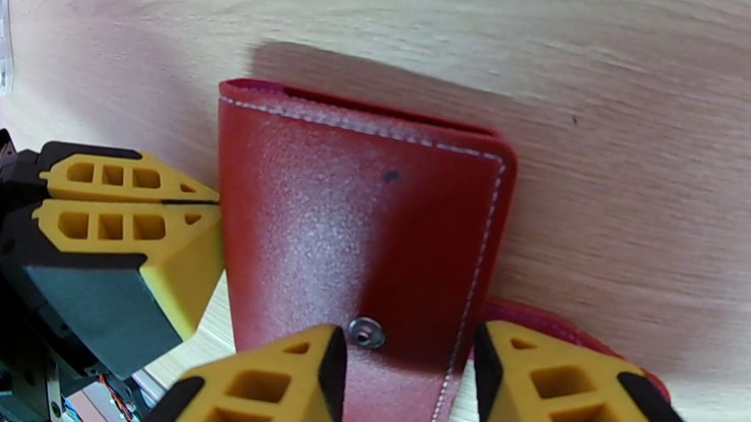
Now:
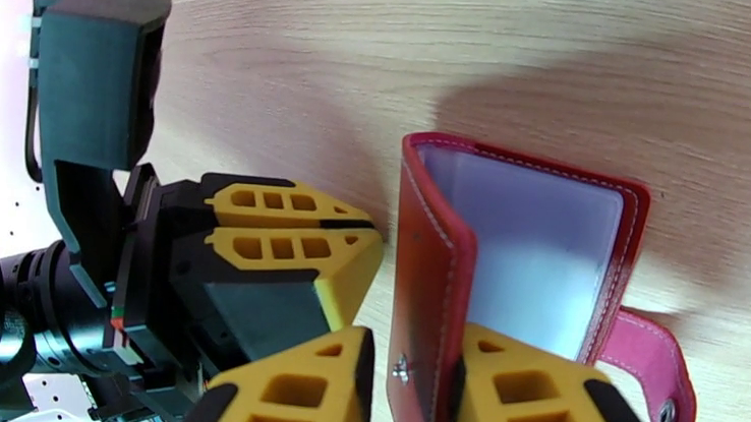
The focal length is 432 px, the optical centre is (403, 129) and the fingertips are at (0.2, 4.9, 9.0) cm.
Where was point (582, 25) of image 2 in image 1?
out of view
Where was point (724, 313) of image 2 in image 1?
[671, 283]
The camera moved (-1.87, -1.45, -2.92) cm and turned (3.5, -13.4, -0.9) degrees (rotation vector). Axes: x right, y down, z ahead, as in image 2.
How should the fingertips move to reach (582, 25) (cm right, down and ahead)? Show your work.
Match in image 1: out of view, so can't triangulate
Depth by eye ≈ 11.0 cm
Right of the camera ≈ 5.0 cm
Down from the camera ≈ -2.9 cm
Offset = (right, down, depth) - fingertips = (5.0, -2.9, 11.0) - (0.2, 4.9, 9.0) = (4.8, -7.8, 2.0) cm
Would the fingertips close on that exact spot? no
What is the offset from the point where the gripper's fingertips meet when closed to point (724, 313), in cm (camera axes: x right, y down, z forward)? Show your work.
Match in image 1: (671, 283)
Lens distortion: too large to triangulate
Depth by eye ≈ 8.8 cm
Right of the camera ≈ 9.5 cm
Down from the camera ≈ 5.4 cm
Offset = (right, down, depth) - fingertips = (9.5, 5.4, 8.8) - (0.2, 4.9, 9.0) = (9.3, 0.5, -0.2) cm
Would the fingertips close on that exact spot? no
